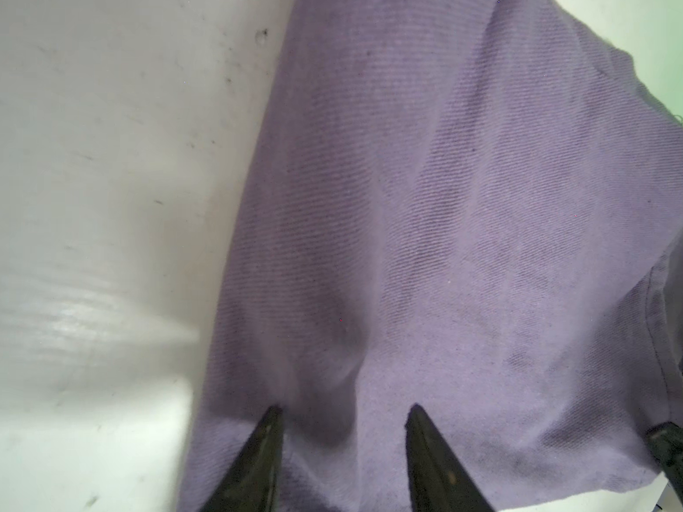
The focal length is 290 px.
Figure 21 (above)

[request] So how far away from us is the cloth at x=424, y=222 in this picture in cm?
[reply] 10.8 cm
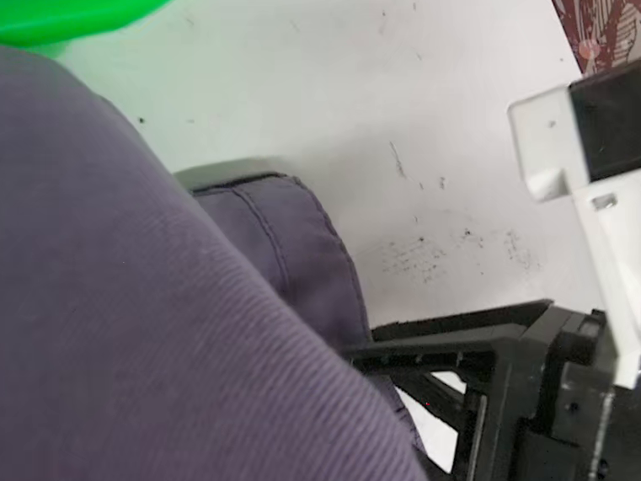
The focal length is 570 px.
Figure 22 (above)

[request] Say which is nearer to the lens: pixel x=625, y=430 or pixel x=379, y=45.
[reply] pixel x=625, y=430
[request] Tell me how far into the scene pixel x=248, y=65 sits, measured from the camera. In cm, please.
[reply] 31.6 cm
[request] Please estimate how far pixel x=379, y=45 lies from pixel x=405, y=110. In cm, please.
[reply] 4.1 cm
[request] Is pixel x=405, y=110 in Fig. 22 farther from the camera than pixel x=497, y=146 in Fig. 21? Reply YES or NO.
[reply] YES
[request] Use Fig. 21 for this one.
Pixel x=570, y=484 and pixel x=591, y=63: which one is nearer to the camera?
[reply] pixel x=591, y=63
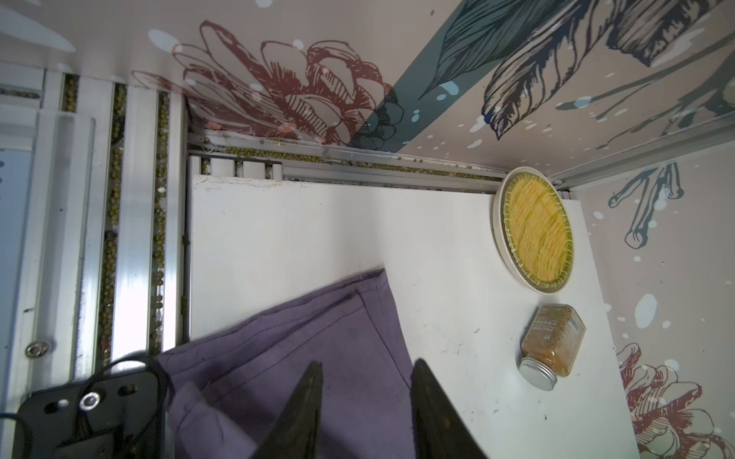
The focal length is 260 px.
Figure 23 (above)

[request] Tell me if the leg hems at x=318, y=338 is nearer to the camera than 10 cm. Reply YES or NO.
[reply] NO
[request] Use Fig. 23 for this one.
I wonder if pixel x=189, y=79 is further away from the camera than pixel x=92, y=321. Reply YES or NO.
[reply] YES
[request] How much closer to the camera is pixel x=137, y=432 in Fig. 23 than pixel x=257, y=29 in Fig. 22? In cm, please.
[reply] 14.5 cm
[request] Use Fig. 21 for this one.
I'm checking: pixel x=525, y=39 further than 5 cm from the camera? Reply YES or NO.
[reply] YES
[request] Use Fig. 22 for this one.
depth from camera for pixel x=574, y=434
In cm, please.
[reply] 13.8 cm
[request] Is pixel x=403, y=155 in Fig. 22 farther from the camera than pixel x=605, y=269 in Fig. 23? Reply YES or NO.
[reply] NO
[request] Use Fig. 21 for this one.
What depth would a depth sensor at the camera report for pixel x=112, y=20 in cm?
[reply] 6.9 cm
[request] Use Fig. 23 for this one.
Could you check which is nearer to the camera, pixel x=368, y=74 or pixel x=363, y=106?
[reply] pixel x=368, y=74
